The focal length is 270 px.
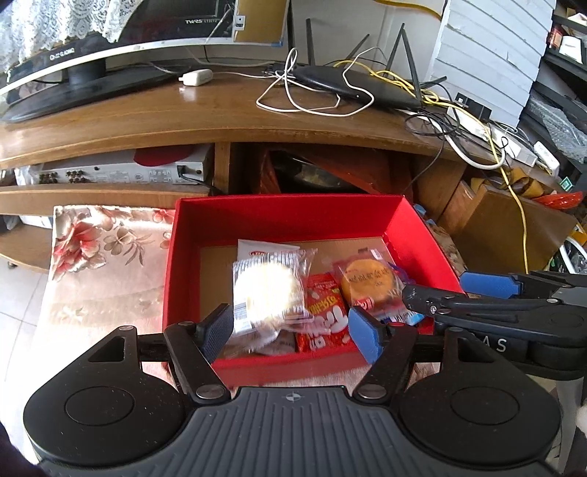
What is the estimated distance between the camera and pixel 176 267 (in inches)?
9.01

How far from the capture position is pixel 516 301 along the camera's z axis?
100 millimetres

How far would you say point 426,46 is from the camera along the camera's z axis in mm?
501

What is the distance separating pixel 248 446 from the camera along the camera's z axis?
0.140ft

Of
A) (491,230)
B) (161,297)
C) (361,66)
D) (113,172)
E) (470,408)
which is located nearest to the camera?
(470,408)

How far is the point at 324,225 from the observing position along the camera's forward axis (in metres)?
0.342

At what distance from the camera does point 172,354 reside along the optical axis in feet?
0.249

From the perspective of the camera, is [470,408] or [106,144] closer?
[470,408]

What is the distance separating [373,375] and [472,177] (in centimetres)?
52.6

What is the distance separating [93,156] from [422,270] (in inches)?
19.65

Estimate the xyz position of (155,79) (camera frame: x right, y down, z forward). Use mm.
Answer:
(-253, -309, 387)

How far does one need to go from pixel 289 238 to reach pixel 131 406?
30.0cm

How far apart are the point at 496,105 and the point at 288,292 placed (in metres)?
0.847

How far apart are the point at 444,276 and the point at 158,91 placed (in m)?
0.501

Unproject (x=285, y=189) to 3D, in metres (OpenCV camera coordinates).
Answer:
(-0.013, -0.095, 0.447)

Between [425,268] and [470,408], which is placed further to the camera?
[425,268]

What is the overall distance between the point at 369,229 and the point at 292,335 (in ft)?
0.685

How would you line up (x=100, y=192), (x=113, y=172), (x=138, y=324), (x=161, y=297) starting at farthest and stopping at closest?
(x=113, y=172) > (x=100, y=192) > (x=161, y=297) > (x=138, y=324)

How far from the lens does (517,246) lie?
44.4 cm

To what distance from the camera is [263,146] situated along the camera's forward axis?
38.5 centimetres

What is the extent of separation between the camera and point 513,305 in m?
0.098

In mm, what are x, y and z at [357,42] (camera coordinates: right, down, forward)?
(162, -509, 529)

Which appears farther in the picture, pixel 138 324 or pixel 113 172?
pixel 113 172
